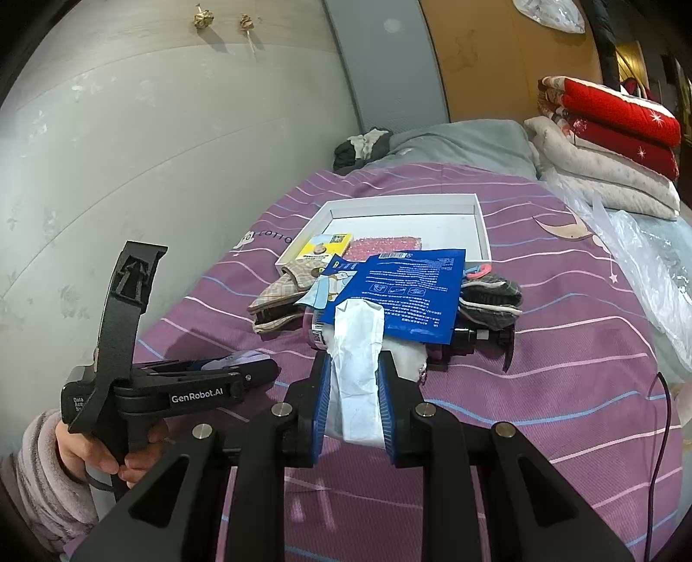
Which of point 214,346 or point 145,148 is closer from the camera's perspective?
point 214,346

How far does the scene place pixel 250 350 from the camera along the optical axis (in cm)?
25.2

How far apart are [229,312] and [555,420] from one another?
0.341 meters

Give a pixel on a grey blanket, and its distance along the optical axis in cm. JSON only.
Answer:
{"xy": [462, 141], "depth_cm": 72.4}

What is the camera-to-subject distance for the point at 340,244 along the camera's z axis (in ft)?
1.228

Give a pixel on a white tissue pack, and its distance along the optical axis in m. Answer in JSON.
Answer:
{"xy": [356, 359], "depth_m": 0.116}

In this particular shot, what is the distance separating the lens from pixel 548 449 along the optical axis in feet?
0.400

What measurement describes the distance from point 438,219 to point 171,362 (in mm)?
409

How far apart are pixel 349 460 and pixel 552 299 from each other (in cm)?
24.4

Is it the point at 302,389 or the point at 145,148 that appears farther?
the point at 145,148

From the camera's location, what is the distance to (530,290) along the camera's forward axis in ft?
0.810

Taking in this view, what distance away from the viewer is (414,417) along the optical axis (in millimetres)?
72

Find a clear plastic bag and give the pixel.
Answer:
(639, 268)

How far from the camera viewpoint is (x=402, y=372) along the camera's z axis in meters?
0.171

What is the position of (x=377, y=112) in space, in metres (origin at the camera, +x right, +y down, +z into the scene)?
(0.123, -0.844, 1.055)

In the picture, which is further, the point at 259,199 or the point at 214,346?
the point at 259,199

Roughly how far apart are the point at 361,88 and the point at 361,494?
1.385 meters

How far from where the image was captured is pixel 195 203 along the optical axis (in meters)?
0.499

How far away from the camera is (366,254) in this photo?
346mm

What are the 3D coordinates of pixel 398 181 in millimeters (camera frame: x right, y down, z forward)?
(96, -222, 507)
